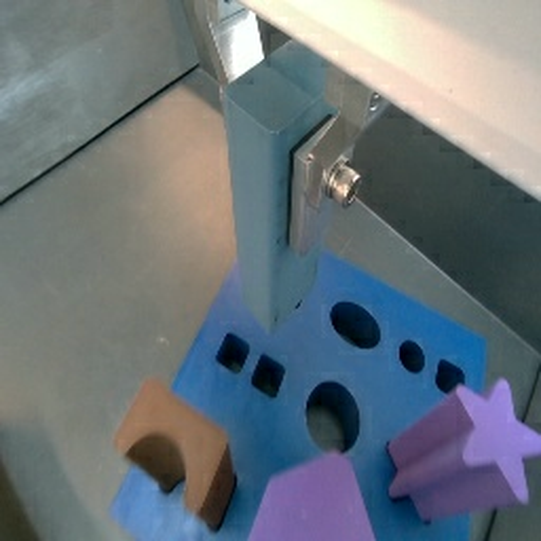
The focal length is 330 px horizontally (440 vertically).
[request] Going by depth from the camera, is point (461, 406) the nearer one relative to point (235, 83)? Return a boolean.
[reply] false
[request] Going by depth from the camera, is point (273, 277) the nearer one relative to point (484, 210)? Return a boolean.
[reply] true
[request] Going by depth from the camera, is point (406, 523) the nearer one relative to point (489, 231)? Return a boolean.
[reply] true
